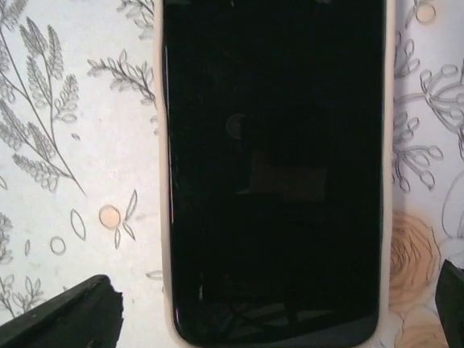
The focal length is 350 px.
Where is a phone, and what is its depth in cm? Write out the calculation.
Location: (275, 35)
Edges: (169, 162), (382, 160)
Size in pixels = √((382 - 169)² + (162 - 160)²) = 213 px
Actual size ≈ 7.1 cm
Depth = focal length × actual size / size in pixels = 350 × 7.1 / 213 = 11.7 cm
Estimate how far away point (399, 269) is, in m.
0.127
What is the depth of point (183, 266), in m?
0.121
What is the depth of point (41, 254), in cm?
12.7
